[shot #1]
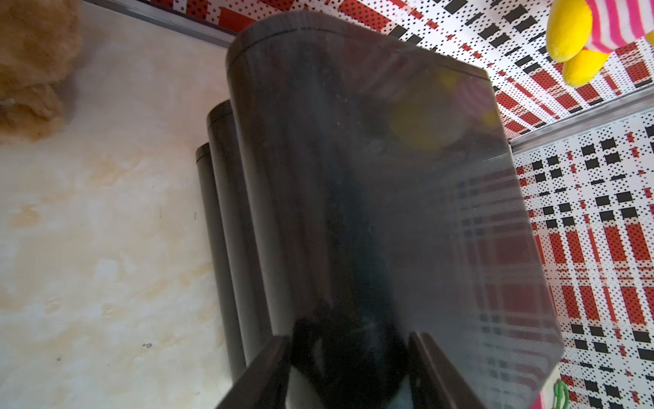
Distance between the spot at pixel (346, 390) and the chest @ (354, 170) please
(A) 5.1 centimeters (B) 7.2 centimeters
(B)
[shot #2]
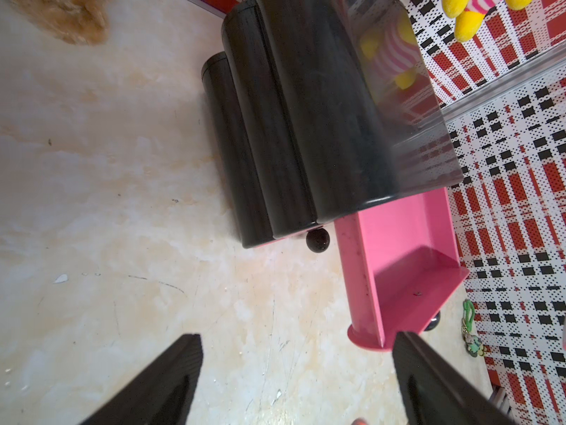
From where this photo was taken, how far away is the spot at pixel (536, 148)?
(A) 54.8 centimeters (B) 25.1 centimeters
(A)
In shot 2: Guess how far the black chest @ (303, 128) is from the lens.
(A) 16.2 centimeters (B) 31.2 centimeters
(A)
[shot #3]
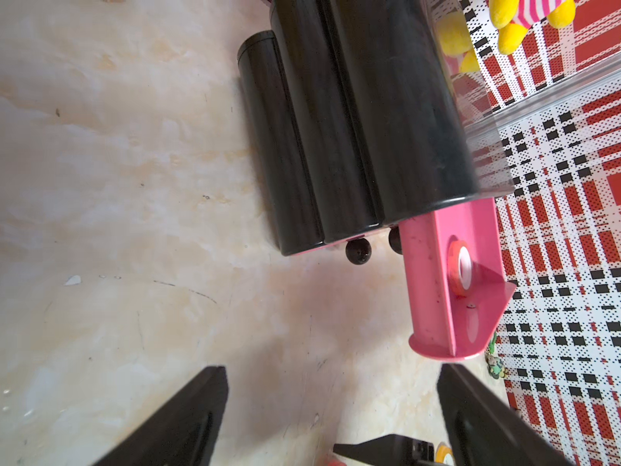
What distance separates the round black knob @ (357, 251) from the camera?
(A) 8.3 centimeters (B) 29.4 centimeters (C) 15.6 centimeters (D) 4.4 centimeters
(B)
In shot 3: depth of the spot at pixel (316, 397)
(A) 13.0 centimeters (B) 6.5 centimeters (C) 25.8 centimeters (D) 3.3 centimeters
(C)
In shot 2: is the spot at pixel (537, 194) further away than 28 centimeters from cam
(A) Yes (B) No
(A)
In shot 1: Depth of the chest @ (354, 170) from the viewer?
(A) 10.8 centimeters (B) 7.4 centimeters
(A)
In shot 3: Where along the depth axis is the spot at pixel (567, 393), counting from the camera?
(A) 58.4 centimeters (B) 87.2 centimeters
(A)
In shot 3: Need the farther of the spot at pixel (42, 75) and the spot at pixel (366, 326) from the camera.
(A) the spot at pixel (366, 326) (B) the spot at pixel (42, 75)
(A)
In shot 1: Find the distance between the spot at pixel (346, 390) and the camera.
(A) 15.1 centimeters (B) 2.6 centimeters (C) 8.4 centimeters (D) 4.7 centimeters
(C)
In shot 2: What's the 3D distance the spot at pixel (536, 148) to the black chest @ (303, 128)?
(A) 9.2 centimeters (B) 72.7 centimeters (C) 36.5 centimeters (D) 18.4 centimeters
(B)
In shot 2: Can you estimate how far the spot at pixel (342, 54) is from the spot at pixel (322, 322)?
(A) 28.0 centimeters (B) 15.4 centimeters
(A)
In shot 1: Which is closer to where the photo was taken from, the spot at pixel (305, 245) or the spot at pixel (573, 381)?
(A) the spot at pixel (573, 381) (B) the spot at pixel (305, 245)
(B)
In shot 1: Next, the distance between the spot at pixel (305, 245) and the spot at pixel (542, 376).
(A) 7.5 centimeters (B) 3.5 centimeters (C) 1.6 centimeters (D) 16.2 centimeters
(D)
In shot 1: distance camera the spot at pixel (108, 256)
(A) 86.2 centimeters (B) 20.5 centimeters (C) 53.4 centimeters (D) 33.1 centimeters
(B)
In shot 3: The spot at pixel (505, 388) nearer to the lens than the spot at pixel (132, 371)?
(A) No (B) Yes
(A)
